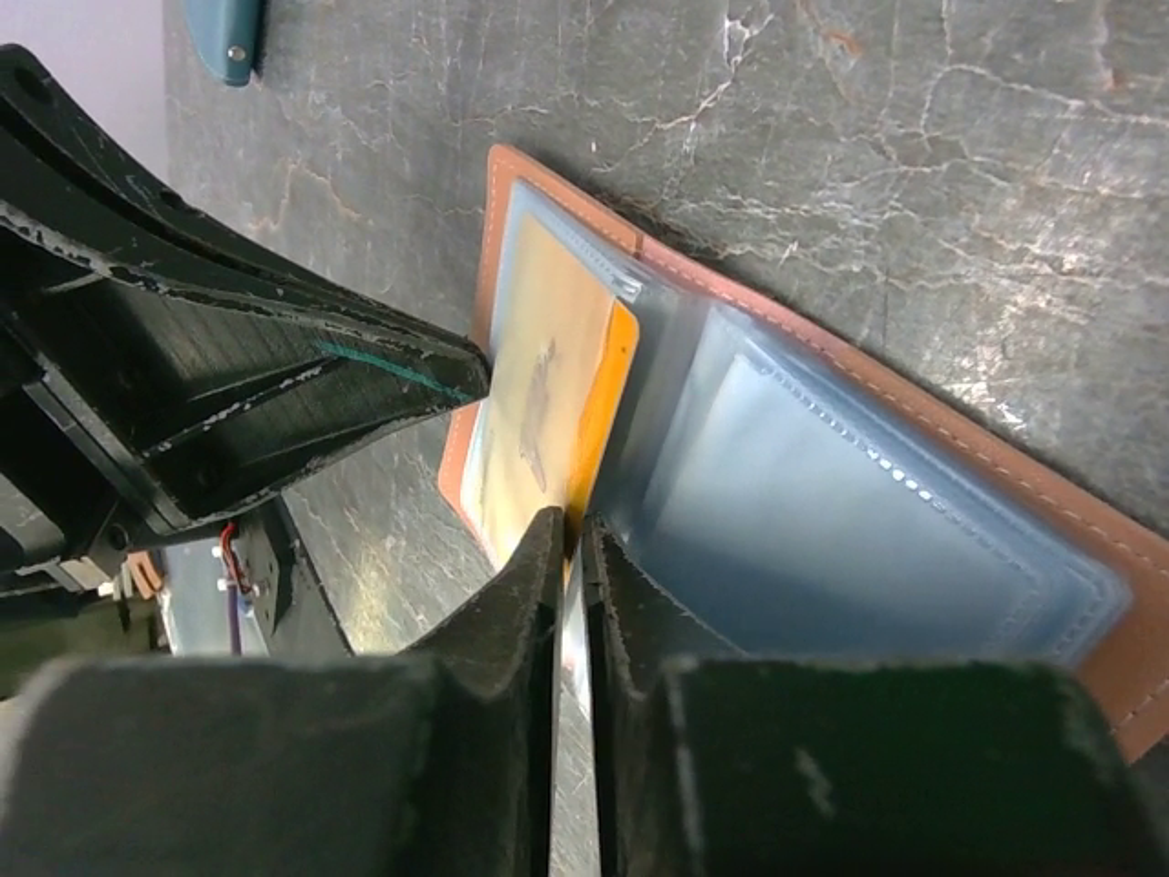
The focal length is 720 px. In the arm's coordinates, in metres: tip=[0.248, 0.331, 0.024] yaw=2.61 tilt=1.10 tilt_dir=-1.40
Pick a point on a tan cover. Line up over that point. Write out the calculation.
Tan cover: pixel (1126, 671)
Where the gripper would land: (622, 514)
Error right in the image ≈ 0.094 m
Error up in the image ≈ 0.000 m
Image right, in the arm's axes = (cos(yaw), sin(yaw)) = (cos(2.61), sin(2.61)) = (-0.862, 0.507)
Image up, in the arm's axes = (-sin(yaw), cos(yaw)) = (-0.507, -0.862)
Move = error right · image right + error up · image up = 0.094 · (-0.862, 0.507) + 0.000 · (-0.507, -0.862) = (-0.081, 0.048) m
New position = tip + move = (0.248, 0.331) + (-0.081, 0.048) = (0.167, 0.379) m
Distance to move = √((-0.081)² + 0.048²) = 0.094 m
Lined up to begin with (within 0.02 m)? 0.094 ≥ 0.02, so no
